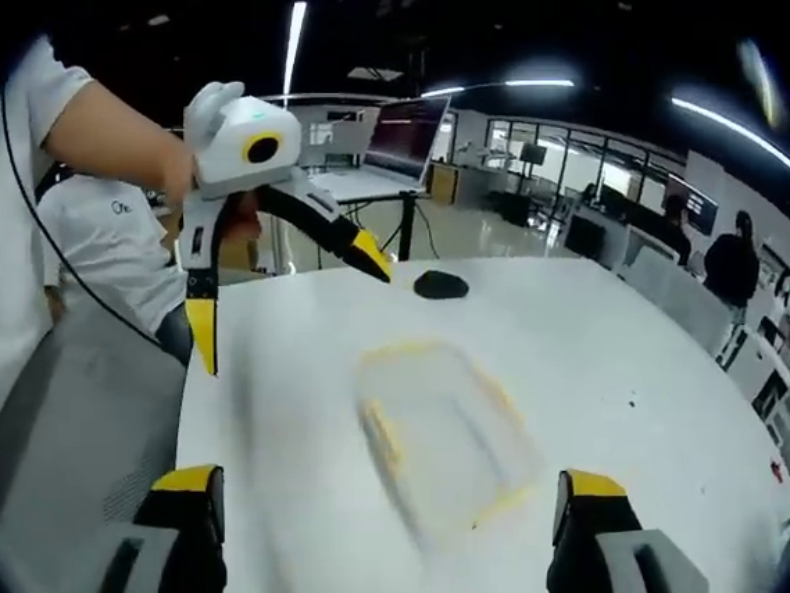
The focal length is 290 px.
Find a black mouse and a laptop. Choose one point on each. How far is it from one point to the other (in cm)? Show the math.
Black mouse: at (433, 284), depth ≈ 51.4 cm
Laptop: at (393, 168), depth ≈ 67.2 cm
Gap across the image ≈ 33.9 cm
Depth gap = 67.2 - 51.4 = 15.8 cm
Total distance = √(gap across the image² + depth gap²) = √(33.9² + 15.8²) = 37.4 cm
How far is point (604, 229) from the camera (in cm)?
286.6
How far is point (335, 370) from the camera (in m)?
0.356
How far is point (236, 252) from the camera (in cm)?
164.4
